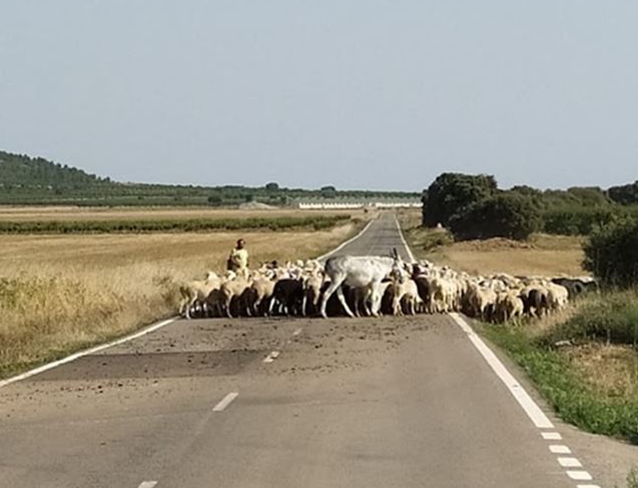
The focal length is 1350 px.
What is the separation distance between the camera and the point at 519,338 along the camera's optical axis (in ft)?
83.3

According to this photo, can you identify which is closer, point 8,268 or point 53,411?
point 53,411

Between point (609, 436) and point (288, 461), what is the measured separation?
12.0 feet

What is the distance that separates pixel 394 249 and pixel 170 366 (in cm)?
5281

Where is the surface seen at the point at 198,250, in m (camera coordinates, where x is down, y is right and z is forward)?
(0.33, -6.62, 74.57)

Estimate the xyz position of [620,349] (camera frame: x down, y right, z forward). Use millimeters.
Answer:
(1753, 5026, 22549)

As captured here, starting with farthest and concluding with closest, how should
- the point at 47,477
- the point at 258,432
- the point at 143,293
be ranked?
1. the point at 143,293
2. the point at 258,432
3. the point at 47,477

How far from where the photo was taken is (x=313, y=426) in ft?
45.5

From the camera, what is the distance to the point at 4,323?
25179mm

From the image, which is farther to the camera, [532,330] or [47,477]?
[532,330]

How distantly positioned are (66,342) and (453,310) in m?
10.3

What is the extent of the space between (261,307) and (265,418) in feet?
54.6

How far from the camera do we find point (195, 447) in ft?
41.2

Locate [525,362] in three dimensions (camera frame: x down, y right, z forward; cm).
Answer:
(177, 310, 2030)

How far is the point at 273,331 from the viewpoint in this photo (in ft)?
87.4

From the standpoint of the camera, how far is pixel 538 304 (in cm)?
3078

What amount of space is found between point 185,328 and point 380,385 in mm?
10709

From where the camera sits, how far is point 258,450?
12356mm

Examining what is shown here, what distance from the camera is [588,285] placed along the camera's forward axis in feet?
123

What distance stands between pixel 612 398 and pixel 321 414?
13.3 feet

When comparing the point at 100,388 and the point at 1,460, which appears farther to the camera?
the point at 100,388

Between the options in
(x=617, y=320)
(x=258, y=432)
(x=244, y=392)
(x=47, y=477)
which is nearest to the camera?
(x=47, y=477)

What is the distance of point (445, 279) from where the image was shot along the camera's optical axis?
3209 cm
